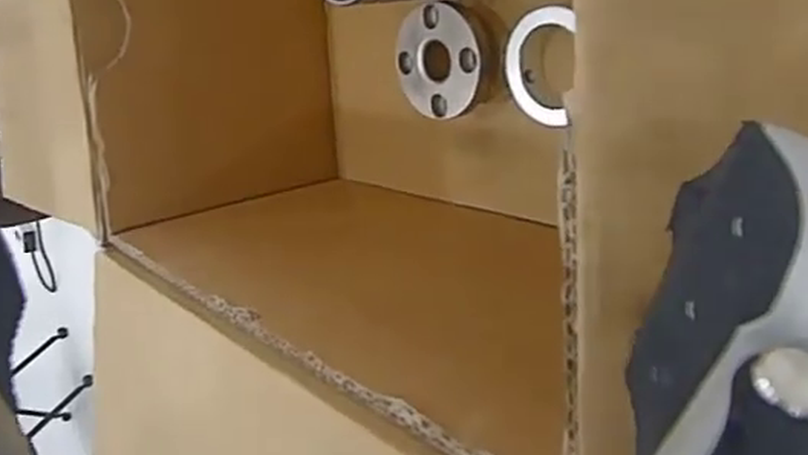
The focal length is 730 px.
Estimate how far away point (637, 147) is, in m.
0.14
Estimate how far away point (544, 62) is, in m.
0.32
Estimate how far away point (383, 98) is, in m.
0.42
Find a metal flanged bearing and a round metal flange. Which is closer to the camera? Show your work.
Metal flanged bearing: pixel (439, 40), depth ~ 35.1 cm
Round metal flange: pixel (528, 101), depth ~ 31.7 cm
Comparison: 31.7 < 35.1
Closer: round metal flange
